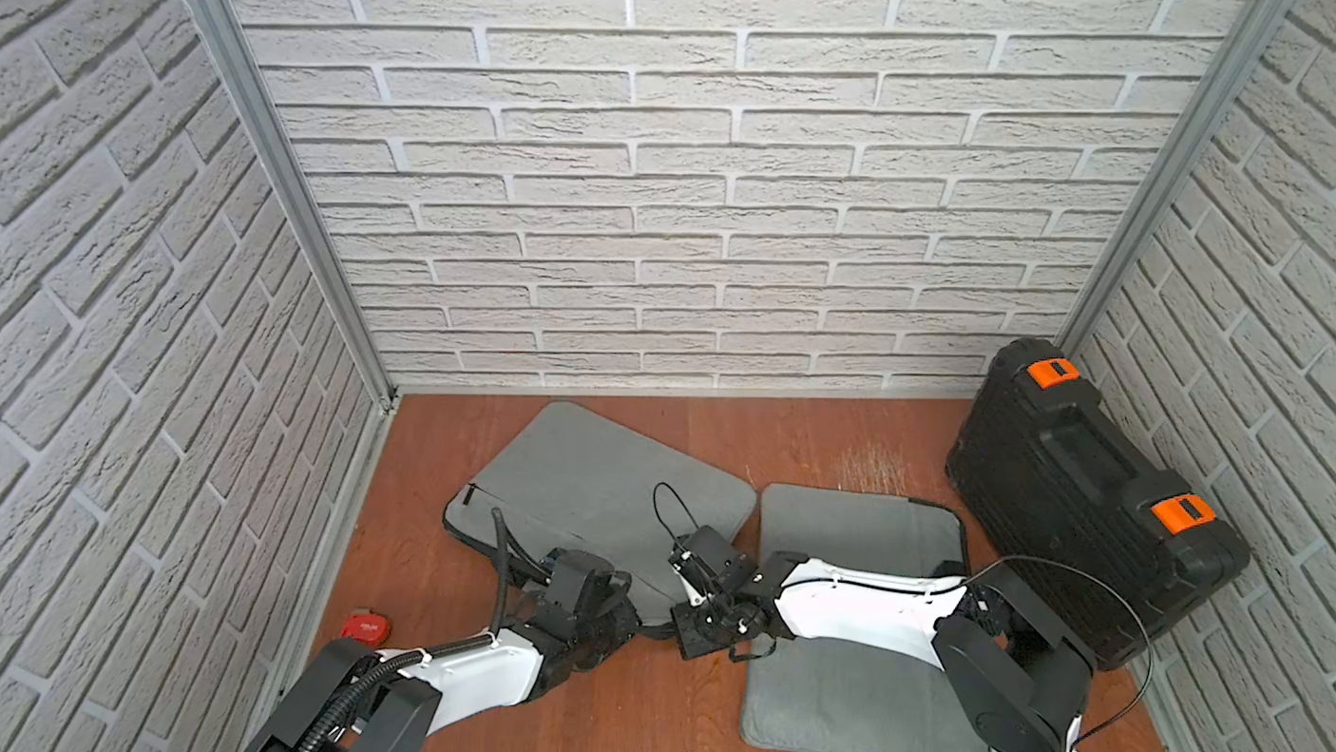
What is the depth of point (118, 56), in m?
0.668
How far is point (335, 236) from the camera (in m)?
1.029
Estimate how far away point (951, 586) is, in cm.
54.8
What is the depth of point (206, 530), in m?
0.805
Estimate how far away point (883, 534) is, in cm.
101.1
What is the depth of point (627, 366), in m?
1.236
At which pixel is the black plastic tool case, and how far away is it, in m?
(1045, 473), 0.877 m
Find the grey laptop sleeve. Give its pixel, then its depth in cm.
(893, 710), 84.6 cm
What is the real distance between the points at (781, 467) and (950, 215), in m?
0.455
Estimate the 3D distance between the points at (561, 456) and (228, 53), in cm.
65.4
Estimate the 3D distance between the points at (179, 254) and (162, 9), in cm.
25.7
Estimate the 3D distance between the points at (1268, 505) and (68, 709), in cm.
124.8
